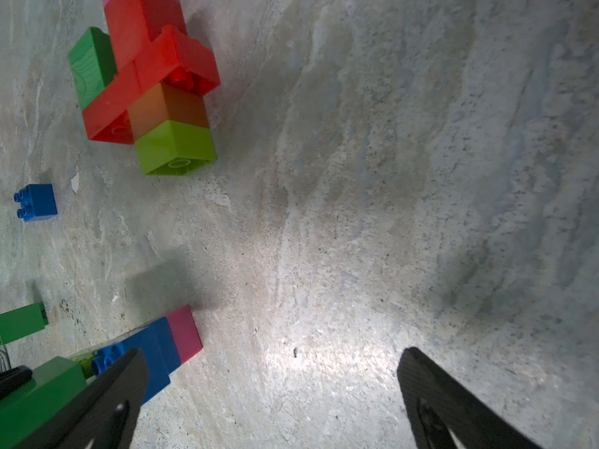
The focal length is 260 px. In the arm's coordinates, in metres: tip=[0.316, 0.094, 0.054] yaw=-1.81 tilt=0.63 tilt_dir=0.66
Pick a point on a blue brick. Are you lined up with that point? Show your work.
Blue brick: pixel (36, 200)
Going straight down, the gripper lands at: (317, 307)
Gap right in the image: about -0.295 m
Gap up in the image: about 0.048 m
Image right, in the arm's axes = (cos(yaw), sin(yaw)) = (cos(-1.81), sin(-1.81)) = (-0.237, -0.972)
Image up, in the arm's axes = (-sin(yaw), cos(yaw)) = (0.972, -0.237)
Move = gap right * image right + gap up * image up = -0.295 * (-0.237, -0.972) + 0.048 * (0.972, -0.237) = (0.117, 0.275) m
New position = tip + move = (0.316, 0.094) + (0.117, 0.275) = (0.433, 0.369) m
Distance to move = sqrt(0.117^2 + 0.275^2) = 0.299 m
Lined up (within 0.02 m)? 0.299 >= 0.02, so no
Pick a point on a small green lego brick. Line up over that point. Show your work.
Small green lego brick: pixel (175, 148)
Going straight down, the gripper lands at: (317, 307)
Gap right in the image: about -0.071 m
Gap up in the image: about 0.079 m
Image right, in the arm's axes = (cos(yaw), sin(yaw)) = (cos(-1.81), sin(-1.81)) = (-0.237, -0.972)
Image up, in the arm's axes = (-sin(yaw), cos(yaw)) = (0.972, -0.237)
Move = gap right * image right + gap up * image up = -0.071 * (-0.237, -0.972) + 0.079 * (0.972, -0.237) = (0.094, 0.050) m
New position = tip + move = (0.316, 0.094) + (0.094, 0.050) = (0.410, 0.144) m
Distance to move = sqrt(0.094^2 + 0.050^2) = 0.106 m
Lined up before moving (within 0.02 m)? 0.106 >= 0.02, so no
